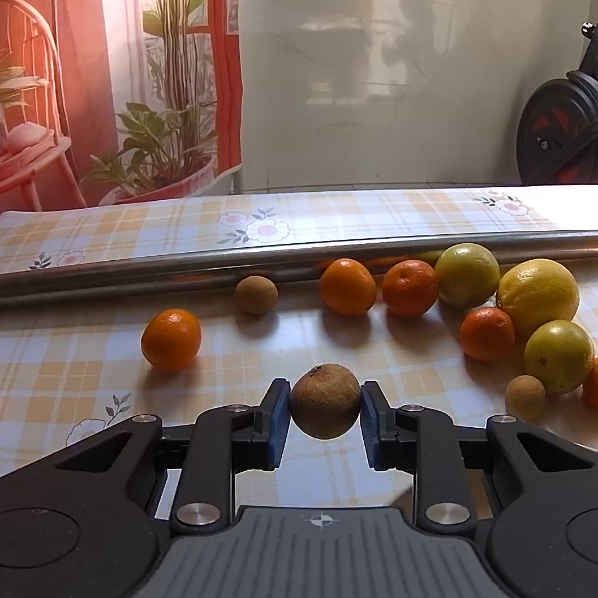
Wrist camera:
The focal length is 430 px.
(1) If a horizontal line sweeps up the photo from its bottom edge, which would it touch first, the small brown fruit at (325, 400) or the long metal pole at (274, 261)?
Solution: The small brown fruit.
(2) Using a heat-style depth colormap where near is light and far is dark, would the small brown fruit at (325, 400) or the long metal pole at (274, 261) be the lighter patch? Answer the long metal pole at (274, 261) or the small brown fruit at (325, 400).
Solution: The small brown fruit.
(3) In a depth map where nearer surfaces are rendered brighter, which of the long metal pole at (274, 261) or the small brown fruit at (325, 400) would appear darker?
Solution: The long metal pole.
